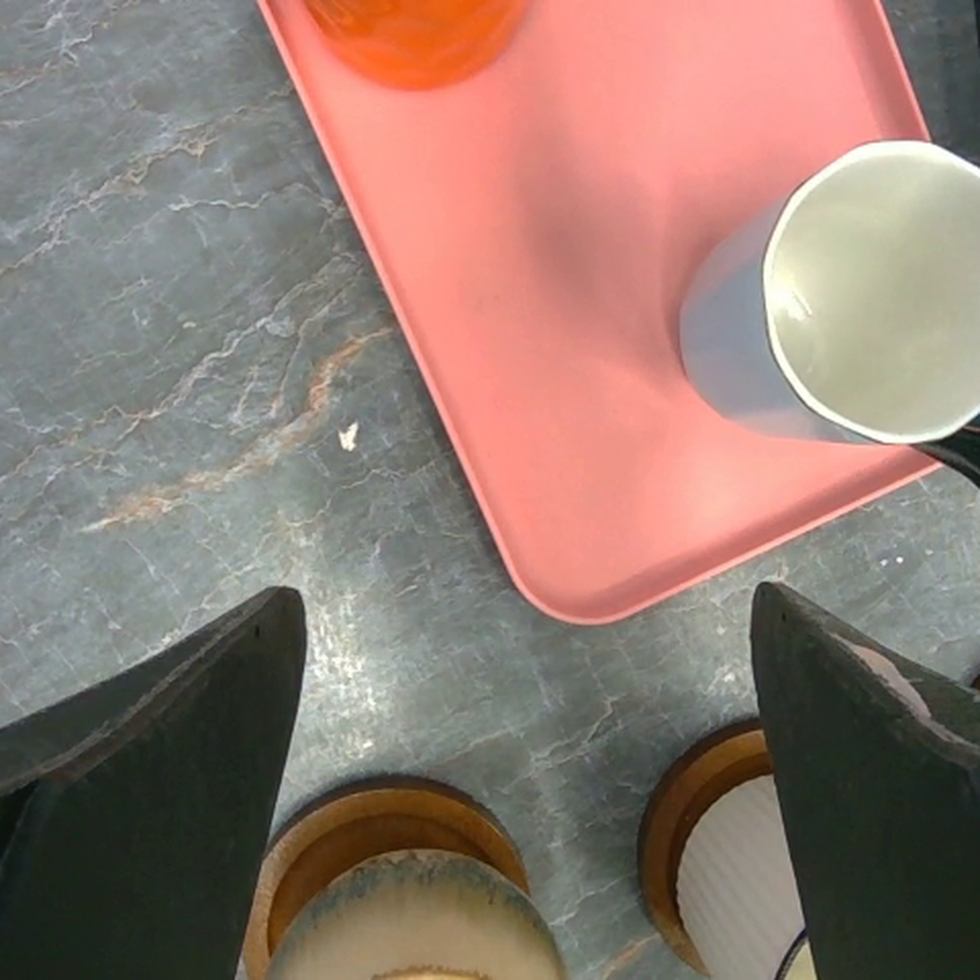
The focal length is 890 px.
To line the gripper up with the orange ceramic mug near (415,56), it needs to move 3.6cm left.
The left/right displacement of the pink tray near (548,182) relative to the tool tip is 0.9cm right.
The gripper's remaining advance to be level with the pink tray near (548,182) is 22.3cm.
